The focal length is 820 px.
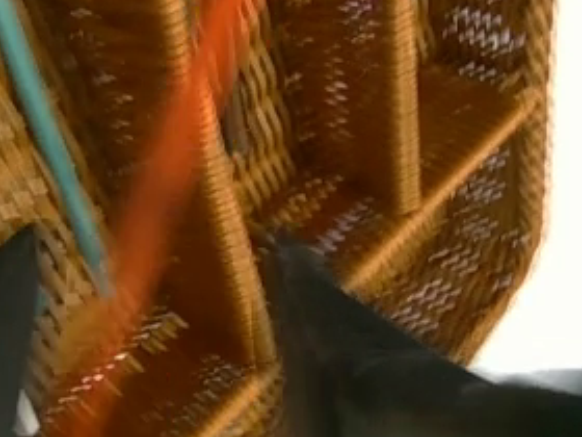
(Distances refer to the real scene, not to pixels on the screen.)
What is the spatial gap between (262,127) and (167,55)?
0.119 m

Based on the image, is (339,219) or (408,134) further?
(339,219)

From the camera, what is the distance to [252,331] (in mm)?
94

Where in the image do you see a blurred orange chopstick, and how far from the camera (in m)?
(181, 119), 0.212 m

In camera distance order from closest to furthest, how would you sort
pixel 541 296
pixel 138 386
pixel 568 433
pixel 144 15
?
pixel 568 433, pixel 144 15, pixel 138 386, pixel 541 296

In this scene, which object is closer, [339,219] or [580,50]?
[339,219]

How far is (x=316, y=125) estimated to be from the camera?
1.057 feet

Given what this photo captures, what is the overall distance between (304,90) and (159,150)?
0.318 feet

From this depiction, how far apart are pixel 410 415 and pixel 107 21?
18.6 cm

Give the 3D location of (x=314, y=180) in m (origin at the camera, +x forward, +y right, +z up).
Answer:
(0.334, 0.009, 0.016)

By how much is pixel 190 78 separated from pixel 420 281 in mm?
264

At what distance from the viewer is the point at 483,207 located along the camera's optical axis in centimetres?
43.7

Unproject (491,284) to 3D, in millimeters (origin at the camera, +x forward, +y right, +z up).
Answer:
(434, 100, -32)

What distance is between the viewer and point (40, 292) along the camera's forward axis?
104mm

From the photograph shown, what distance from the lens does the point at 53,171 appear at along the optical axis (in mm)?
241

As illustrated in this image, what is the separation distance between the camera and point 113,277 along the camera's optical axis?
0.280 meters

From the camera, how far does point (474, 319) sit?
0.423 meters

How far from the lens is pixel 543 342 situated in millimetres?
724
